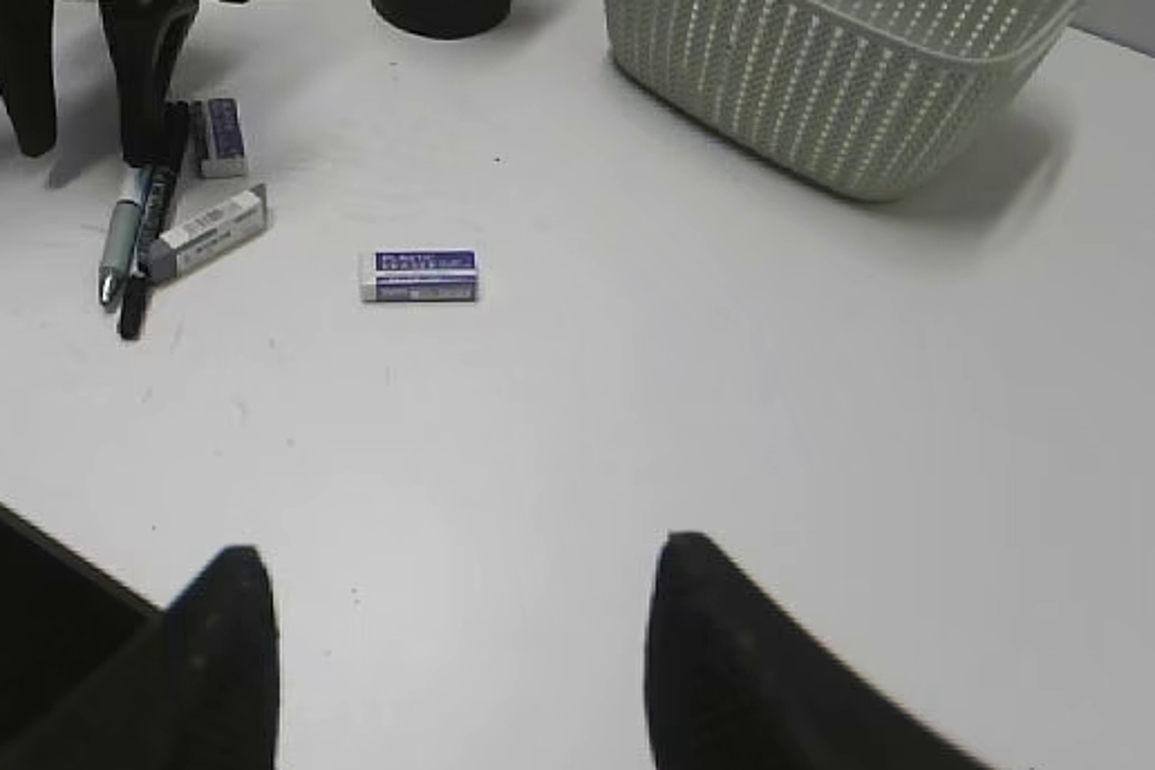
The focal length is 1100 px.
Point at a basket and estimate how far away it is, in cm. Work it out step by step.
Pixel: (844, 36)
Endpoints: (614, 50), (1048, 50)
Size in the image = 1048 - 614 = 434 px
Actual size ≈ 19.0 cm
Distance = focal length * actual size / size in the image = 1100 * 19.0 / 434 = 48.2 cm
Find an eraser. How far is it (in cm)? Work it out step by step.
Pixel: (392, 276)
Endpoints: (361, 276), (477, 276)
Size in the image = 477 - 361 = 116 px
Actual size ≈ 4.7 cm
Distance = focal length * actual size / size in the image = 1100 * 4.7 / 116 = 44.6 cm
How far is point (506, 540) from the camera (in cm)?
38.2
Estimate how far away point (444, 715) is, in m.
0.341
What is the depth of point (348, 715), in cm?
34.0
